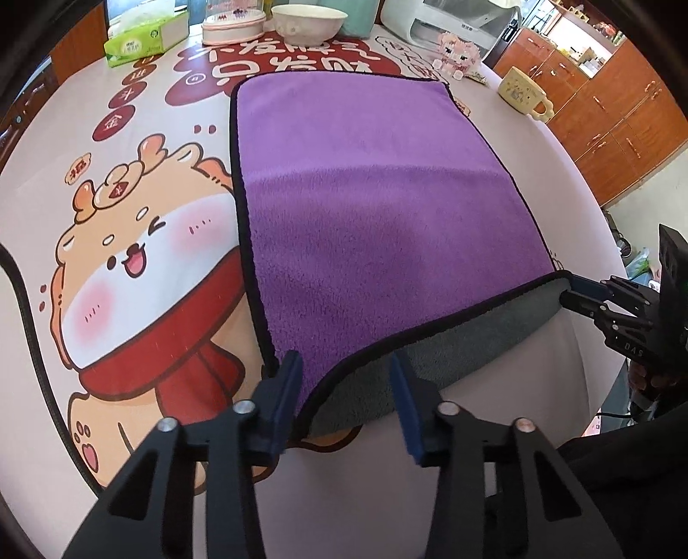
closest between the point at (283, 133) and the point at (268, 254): point at (268, 254)
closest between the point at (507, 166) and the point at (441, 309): point at (441, 309)
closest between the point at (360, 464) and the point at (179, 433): point at (179, 433)
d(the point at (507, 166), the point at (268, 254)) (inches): 12.2
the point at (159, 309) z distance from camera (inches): 5.0
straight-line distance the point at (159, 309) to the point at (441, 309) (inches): 6.9
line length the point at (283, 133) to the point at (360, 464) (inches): 9.4
